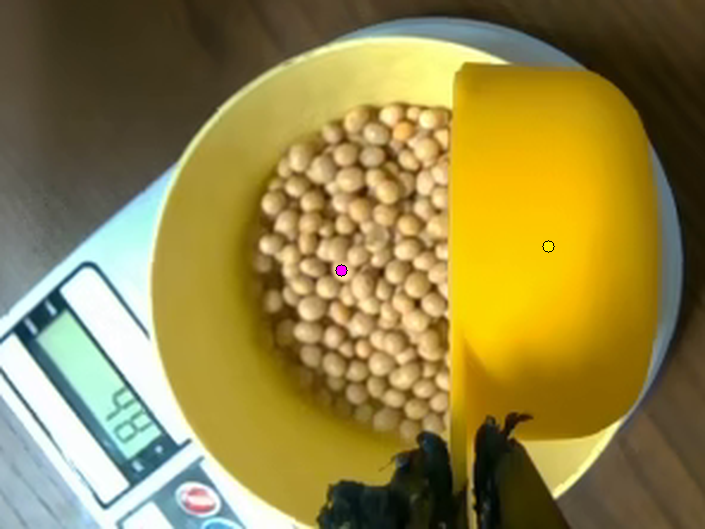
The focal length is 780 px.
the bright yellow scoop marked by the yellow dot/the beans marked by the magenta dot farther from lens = The beans.
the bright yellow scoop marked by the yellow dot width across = 3.1 cm.
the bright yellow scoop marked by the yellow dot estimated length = 5.6 cm.
